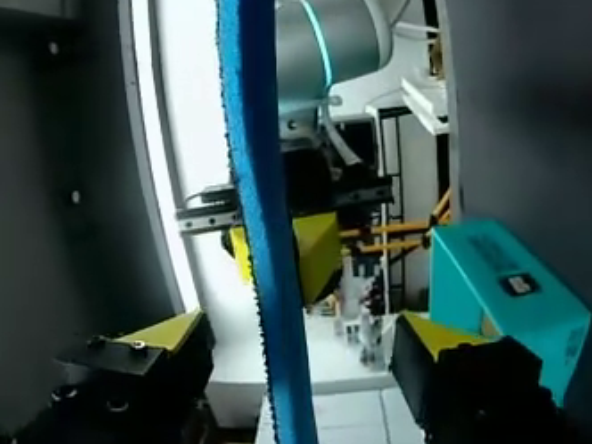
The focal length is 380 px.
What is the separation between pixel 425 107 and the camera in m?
2.342

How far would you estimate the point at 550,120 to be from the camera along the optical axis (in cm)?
44.0

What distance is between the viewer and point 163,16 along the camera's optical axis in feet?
9.347

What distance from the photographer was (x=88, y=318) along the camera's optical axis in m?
2.985

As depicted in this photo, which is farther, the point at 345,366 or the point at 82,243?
the point at 345,366

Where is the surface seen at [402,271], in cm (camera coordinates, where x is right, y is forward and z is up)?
(97.6, 339.2, -47.8)

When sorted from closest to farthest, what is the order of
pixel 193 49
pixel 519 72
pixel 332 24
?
1. pixel 332 24
2. pixel 519 72
3. pixel 193 49

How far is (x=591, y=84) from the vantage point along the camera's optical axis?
12.82 inches

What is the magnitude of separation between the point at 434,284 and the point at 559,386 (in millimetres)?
380

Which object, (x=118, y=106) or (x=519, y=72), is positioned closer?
(x=519, y=72)

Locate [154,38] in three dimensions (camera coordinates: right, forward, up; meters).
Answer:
(-1.285, 2.902, 1.599)

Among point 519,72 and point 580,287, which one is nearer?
point 580,287

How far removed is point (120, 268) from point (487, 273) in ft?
11.094

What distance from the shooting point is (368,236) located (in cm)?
273.9

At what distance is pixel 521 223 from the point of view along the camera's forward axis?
58.1 centimetres

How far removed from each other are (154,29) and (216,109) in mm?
971

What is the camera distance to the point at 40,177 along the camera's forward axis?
8.232ft

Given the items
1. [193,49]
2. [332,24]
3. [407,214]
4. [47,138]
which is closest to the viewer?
[332,24]

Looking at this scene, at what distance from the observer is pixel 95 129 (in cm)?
285.3

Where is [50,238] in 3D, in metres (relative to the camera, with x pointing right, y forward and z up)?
(-1.990, 2.609, -0.193)

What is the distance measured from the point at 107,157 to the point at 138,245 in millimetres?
823

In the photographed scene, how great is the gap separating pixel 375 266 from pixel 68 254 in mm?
2606

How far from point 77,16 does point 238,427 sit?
4242mm
